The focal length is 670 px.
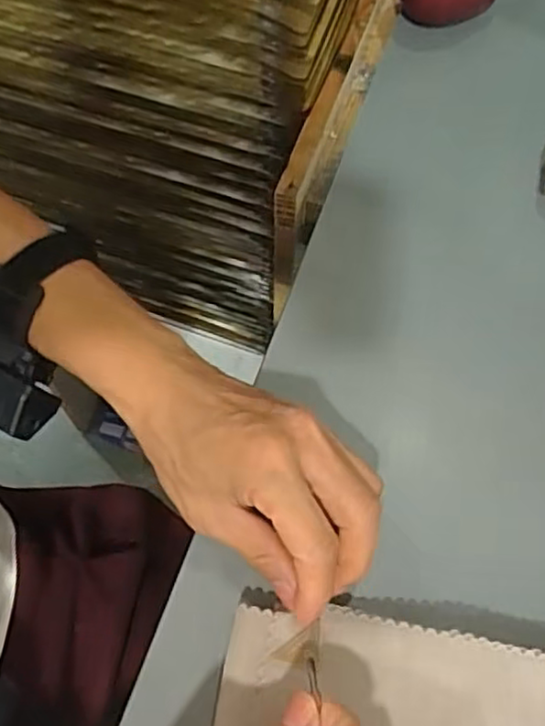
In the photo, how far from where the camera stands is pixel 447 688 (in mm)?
299

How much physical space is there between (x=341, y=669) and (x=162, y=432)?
0.138 meters

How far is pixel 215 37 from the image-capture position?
446 millimetres

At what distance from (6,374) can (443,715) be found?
0.271 m

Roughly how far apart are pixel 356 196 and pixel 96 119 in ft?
0.791

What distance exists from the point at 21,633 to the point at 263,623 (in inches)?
7.40

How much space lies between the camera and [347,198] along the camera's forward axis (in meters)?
0.451

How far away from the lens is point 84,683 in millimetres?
407

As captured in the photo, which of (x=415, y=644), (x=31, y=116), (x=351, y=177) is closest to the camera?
(x=415, y=644)

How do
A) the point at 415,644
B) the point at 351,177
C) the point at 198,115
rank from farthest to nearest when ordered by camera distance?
the point at 198,115
the point at 351,177
the point at 415,644

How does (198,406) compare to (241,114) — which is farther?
(241,114)

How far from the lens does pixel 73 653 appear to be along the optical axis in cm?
41.8

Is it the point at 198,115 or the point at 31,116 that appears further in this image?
the point at 31,116

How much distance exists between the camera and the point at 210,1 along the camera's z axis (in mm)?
425

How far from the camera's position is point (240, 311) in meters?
0.735

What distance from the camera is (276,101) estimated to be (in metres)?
0.476

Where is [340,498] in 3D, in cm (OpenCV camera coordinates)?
(3.1, 6.2, 30.2)

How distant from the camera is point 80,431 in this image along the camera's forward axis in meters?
1.097

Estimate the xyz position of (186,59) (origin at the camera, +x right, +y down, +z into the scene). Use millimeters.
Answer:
(-59, -210, 472)

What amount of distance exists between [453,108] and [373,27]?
113 mm

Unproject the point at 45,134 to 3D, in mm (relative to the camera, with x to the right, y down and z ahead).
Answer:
(-196, -198, 591)

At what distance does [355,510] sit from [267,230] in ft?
1.154

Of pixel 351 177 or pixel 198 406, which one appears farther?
pixel 351 177
